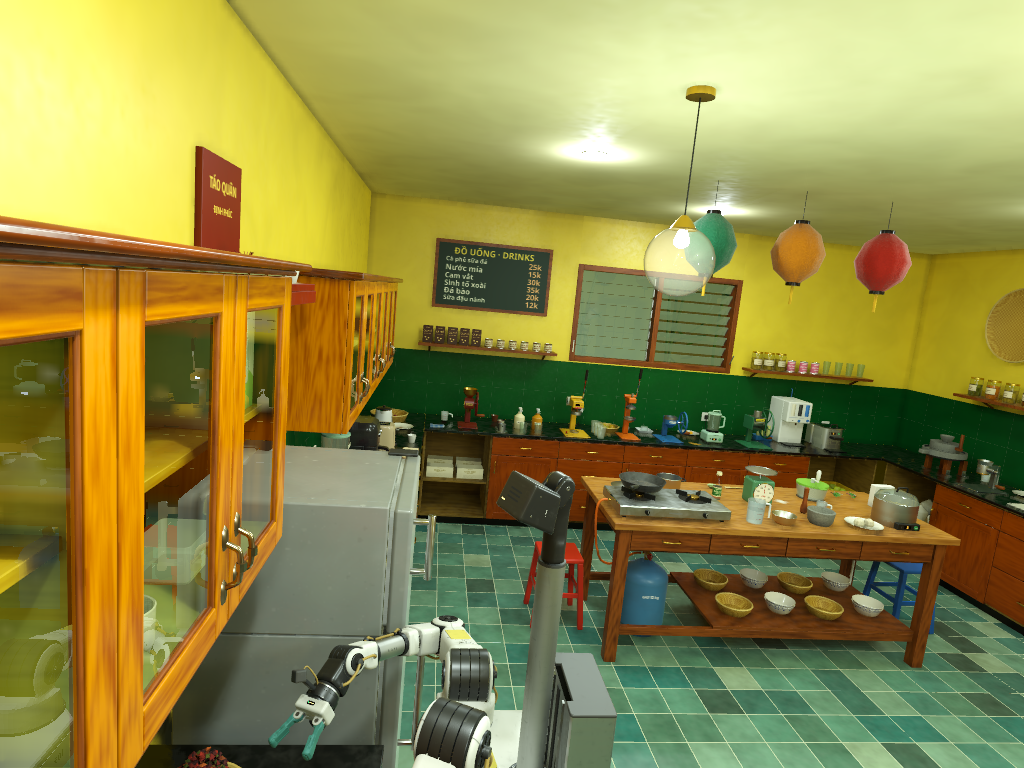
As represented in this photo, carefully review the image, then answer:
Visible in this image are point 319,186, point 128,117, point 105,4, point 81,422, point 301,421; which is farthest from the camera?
point 319,186

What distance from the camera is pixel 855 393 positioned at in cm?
617.1

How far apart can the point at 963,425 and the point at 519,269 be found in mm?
4229

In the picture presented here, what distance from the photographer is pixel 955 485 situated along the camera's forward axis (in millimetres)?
4894

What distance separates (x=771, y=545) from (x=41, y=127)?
364.8cm

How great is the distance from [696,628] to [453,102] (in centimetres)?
309.4

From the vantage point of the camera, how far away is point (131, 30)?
1263mm

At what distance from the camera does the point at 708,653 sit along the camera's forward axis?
3.71 meters

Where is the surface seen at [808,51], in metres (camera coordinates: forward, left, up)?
(1.730, -0.833, 0.934)

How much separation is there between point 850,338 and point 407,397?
436.0 cm

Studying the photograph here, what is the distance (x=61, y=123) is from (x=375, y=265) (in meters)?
4.46

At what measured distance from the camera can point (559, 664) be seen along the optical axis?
4.062 feet

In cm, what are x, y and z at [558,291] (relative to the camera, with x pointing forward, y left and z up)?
(568.0, -42.9, 85.3)

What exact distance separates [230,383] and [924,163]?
3090 mm

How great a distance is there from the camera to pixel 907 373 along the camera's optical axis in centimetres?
620.5

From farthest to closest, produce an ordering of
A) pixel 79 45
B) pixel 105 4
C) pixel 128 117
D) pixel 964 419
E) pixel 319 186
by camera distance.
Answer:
pixel 964 419 > pixel 319 186 > pixel 128 117 > pixel 105 4 > pixel 79 45

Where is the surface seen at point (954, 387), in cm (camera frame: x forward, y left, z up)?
(565.9, -406.7, -3.2)

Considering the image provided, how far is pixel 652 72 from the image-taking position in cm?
199.6

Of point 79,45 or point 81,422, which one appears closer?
point 81,422

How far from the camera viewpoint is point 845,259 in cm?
594.2

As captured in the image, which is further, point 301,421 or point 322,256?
point 322,256

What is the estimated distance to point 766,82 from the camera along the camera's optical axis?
1.99 m
